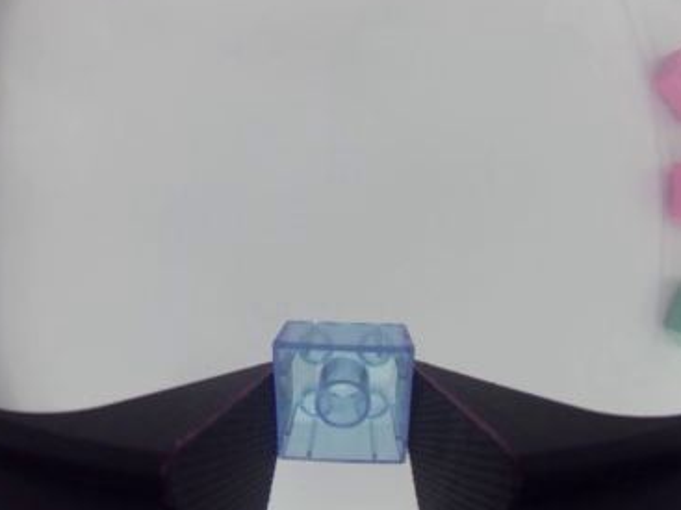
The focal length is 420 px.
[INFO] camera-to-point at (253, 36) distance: 169 mm
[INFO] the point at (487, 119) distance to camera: 174 mm
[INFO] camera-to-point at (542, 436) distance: 46 mm
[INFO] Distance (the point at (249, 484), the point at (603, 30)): 257 mm
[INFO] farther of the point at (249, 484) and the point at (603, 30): the point at (603, 30)
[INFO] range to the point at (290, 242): 172 mm
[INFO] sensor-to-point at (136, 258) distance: 170 mm
